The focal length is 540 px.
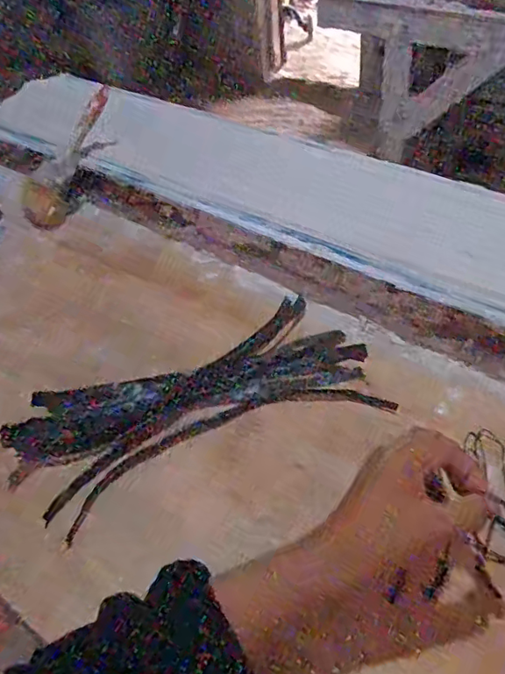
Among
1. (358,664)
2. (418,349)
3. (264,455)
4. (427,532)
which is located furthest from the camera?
(418,349)

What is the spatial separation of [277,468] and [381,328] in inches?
6.87

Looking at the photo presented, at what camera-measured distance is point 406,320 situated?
0.529m

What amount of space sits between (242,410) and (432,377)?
0.174 meters

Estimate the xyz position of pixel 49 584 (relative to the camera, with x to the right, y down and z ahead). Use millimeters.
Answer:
(-138, 167, 394)

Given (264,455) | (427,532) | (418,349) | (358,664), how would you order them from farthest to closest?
(418,349) > (264,455) > (427,532) > (358,664)

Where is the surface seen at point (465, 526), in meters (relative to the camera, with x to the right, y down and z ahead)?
(0.156, 0.138, 0.410)

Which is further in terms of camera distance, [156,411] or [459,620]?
[156,411]

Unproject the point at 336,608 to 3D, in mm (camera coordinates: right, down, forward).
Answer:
(57, 181, 384)

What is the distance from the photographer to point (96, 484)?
1.473 ft

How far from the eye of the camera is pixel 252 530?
41.1cm

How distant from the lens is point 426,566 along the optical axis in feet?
1.315

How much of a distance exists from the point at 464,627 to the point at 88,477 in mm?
293

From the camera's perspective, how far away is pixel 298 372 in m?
0.507

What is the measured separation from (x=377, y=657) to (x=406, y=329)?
27.2 centimetres

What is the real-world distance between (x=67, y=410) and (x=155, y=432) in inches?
3.15

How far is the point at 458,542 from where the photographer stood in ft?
1.331

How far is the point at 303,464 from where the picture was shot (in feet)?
1.492

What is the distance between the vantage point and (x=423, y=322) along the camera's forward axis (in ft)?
1.719

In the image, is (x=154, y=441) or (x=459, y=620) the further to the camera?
(x=154, y=441)

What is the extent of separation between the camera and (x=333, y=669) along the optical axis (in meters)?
0.364

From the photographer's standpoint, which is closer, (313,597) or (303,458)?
(313,597)

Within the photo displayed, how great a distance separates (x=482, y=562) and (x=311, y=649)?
134mm
